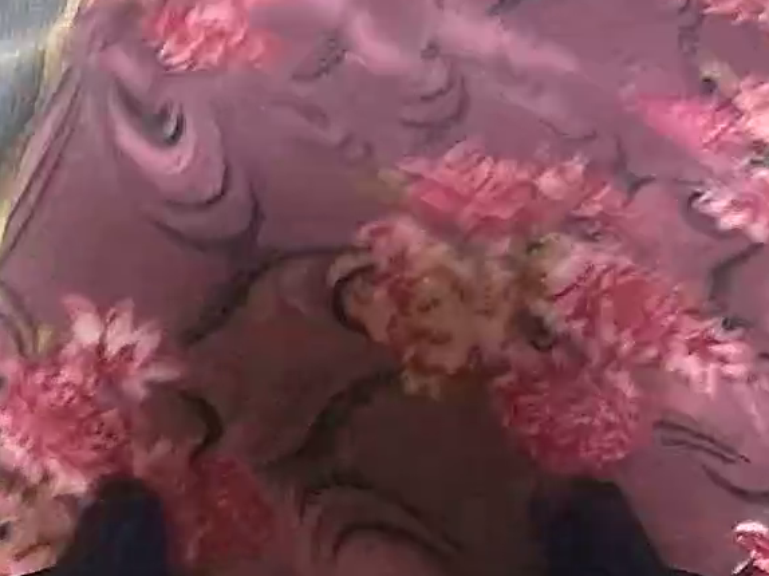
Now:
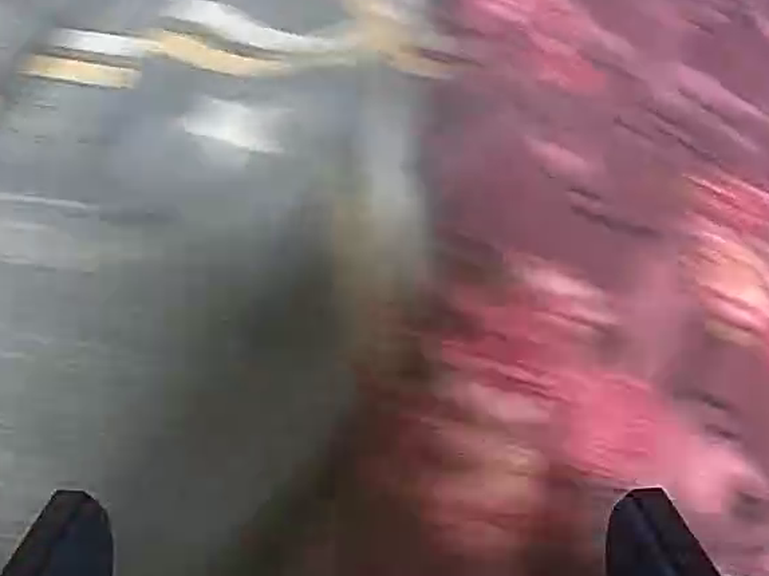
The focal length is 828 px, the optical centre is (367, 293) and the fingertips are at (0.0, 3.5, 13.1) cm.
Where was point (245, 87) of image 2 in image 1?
out of view
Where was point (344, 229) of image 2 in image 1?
out of view
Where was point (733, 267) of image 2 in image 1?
[435, 285]
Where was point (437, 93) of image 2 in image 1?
[56, 91]
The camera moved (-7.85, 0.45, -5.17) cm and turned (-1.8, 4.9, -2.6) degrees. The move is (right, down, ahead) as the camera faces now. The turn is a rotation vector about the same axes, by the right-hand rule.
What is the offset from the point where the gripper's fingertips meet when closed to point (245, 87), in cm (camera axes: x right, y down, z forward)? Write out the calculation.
Match in image 1: out of view, so can't triangulate
Estimated depth ≈ 16.9 cm
Right of the camera = (x - centre x) * depth / focal length = (245 - 367) * 16.9 / 828 = -2.5 cm
Down from the camera = (y - centre y) * depth / focal length = (87 - 293) * 16.9 / 828 = -4.2 cm
Offset = (right, down, depth) - fingertips = (-2.5, -4.2, 16.9) - (0.0, 3.5, 13.1) = (-2.5, -7.7, 3.8) cm
Is that point where the fingertips would close? no
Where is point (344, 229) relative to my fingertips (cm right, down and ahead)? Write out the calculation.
Match in image 1: out of view, so can't triangulate
Estimated depth ≈ 16.0 cm
Right of the camera = (x - centre x) * depth / focal length = (344 - 367) * 16.0 / 828 = -0.4 cm
Down from the camera = (y - centre y) * depth / focal length = (229 - 293) * 16.0 / 828 = -1.2 cm
Offset = (right, down, depth) - fingertips = (-0.4, -1.2, 16.0) - (0.0, 3.5, 13.1) = (-0.4, -4.7, 2.9) cm
Is that point where the fingertips would close? no
